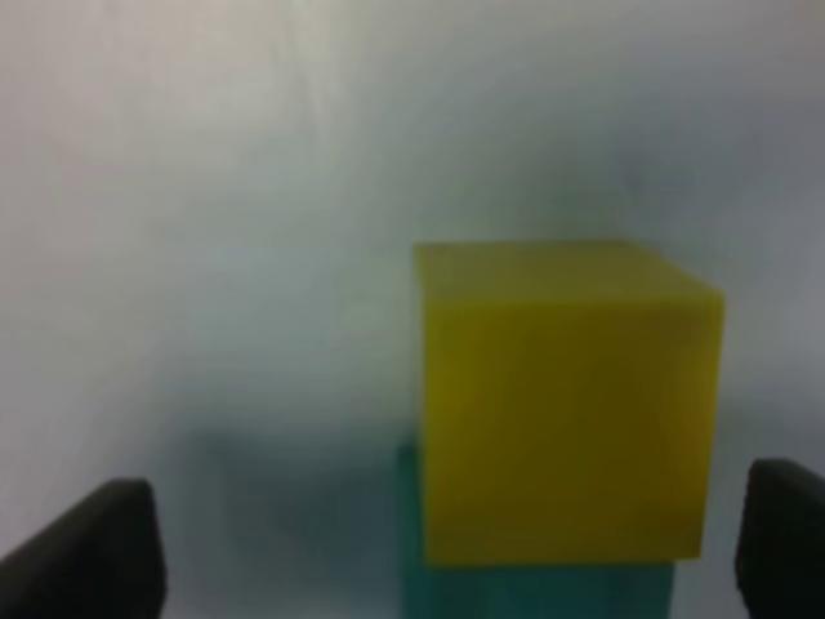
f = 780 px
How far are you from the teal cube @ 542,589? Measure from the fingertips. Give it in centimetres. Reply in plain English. The teal cube @ 542,589 is located 2.0 centimetres from the end effector's fingertips.
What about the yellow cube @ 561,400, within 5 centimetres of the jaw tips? yes
